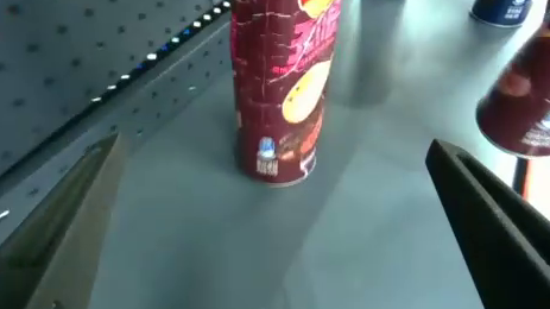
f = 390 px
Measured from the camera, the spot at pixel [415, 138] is 37.4 centimeters away.
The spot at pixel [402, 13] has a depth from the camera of 53.0 centimeters.
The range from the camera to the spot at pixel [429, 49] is 48.0 centimeters.
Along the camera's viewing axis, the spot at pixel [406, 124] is 38.7 centimeters out.
